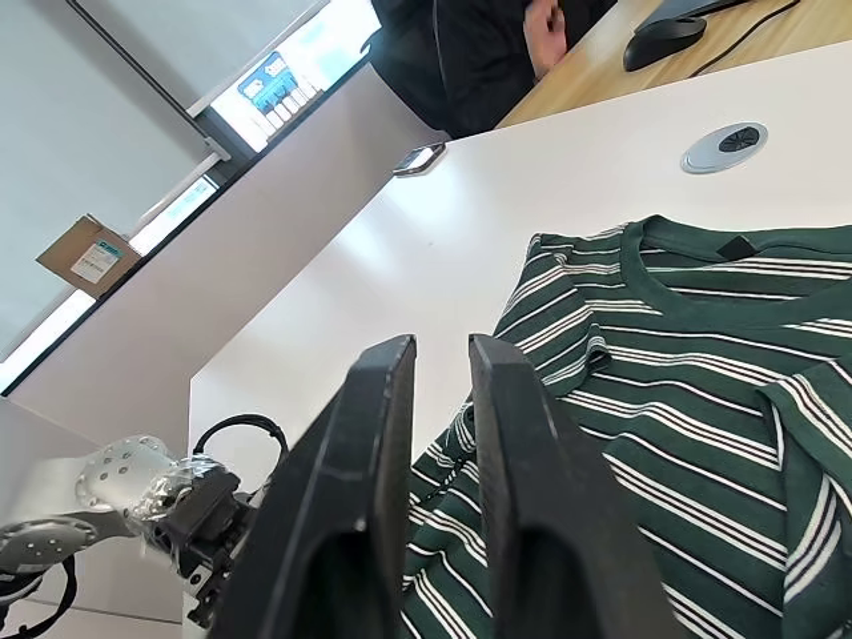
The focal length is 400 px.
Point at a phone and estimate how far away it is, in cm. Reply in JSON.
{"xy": [421, 159], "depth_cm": 80.9}
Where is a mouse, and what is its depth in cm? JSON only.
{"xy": [660, 39], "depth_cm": 48.5}
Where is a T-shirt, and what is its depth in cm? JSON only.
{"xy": [702, 362], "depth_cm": 21.0}
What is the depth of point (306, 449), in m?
0.065
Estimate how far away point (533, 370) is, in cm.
7.6
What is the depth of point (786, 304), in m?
0.201
